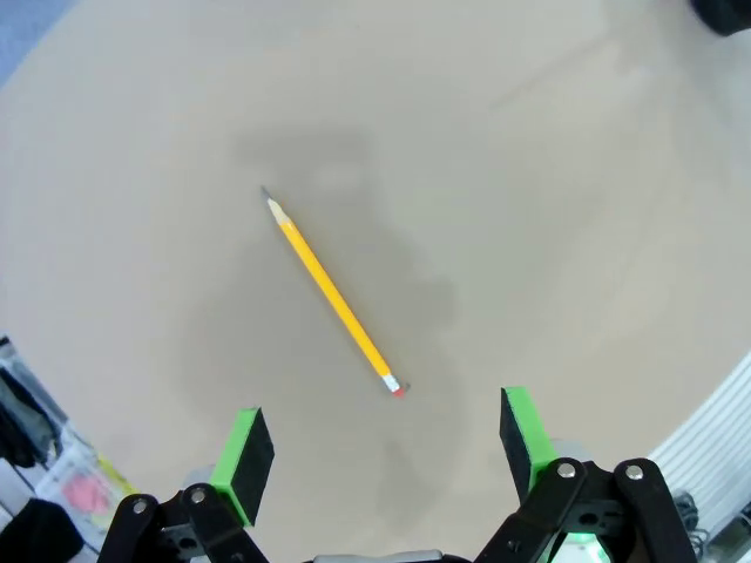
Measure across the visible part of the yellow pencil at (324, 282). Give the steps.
True size ≈ 16.5 cm
Edges: (261, 188), (400, 396)
Size in pixels = √((400 − 261)² + (396 − 188)²) = 250 px
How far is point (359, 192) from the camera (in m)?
0.26
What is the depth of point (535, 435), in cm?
11.2
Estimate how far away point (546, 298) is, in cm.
28.2
